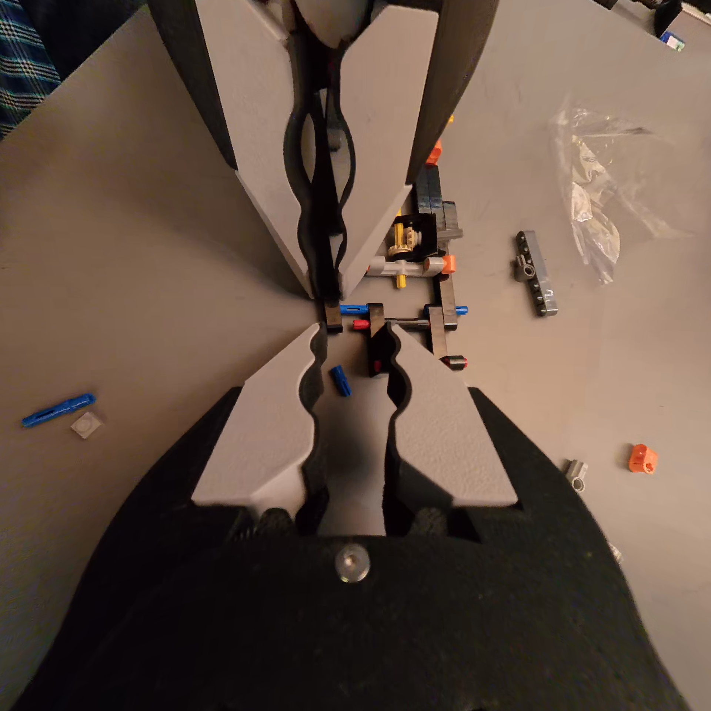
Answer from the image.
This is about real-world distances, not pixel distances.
Q1. The spot at pixel (115, 20) and the spot at pixel (500, 513): distance? Round it.
A1. 0.40 m

Q2. The spot at pixel (413, 492) and the spot at pixel (294, 379): distance? Round it.
A2. 0.05 m

Q3. The spot at pixel (373, 194) and the spot at pixel (205, 488): distance? Round it.
A3. 0.10 m

Q4. Is the spot at pixel (500, 513) nearer to the point the photo was taken from than the spot at pixel (294, 379)? (Y/N)
A4. Y

Q5. Give me the range from the camera to the spot at pixel (115, 20). Round it.
A5. 0.23 m

Q6. What depth would a depth sensor at the camera report for the spot at pixel (373, 194)? Round it.
A6. 0.11 m

Q7. How far does the spot at pixel (413, 492) lie from the point of view of this shot? Round it.
A7. 0.07 m

